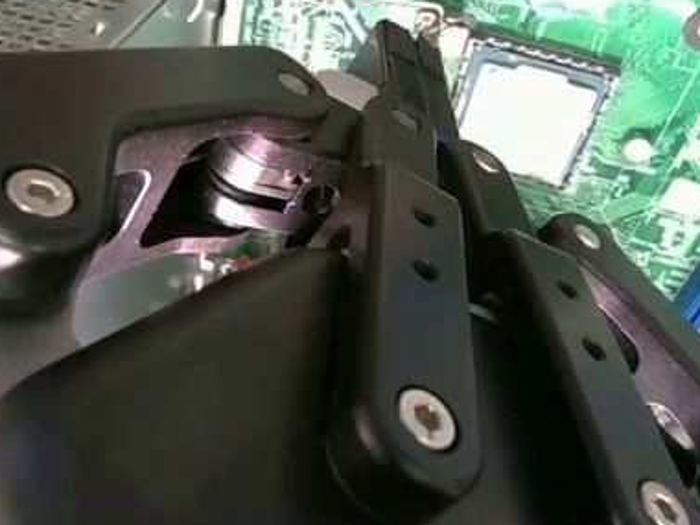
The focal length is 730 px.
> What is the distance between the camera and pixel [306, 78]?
Roughly 0.123 m.
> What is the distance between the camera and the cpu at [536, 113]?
Roughly 0.207 m.
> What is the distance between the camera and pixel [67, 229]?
Roughly 0.072 m.
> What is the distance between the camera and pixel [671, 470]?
Roughly 0.082 m.
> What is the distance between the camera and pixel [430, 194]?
Roughly 0.106 m.
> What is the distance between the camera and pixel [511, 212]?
Roughly 0.128 m.
